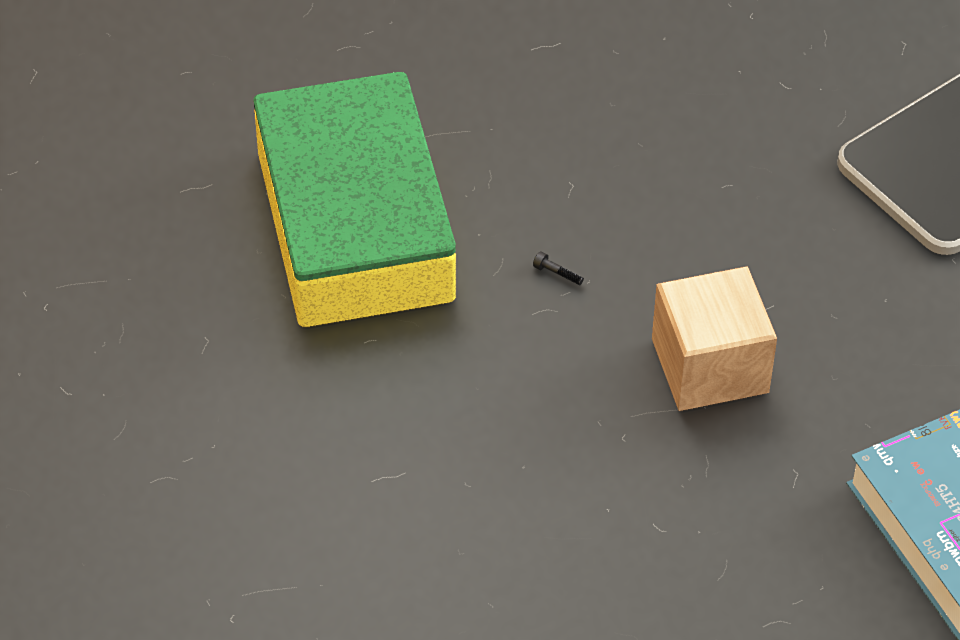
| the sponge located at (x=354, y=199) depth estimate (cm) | 116.4 |
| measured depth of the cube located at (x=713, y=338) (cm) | 111.5 |
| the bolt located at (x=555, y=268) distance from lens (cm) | 118.2 |
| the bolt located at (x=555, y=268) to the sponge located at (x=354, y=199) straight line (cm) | 9.3 |
